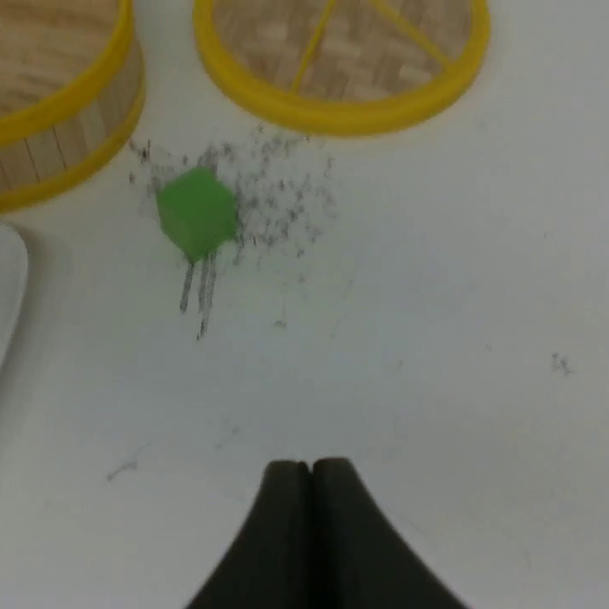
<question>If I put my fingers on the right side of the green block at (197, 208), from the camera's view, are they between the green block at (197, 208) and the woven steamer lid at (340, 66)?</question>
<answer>yes</answer>
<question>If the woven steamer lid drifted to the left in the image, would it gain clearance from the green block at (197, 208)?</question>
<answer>no</answer>
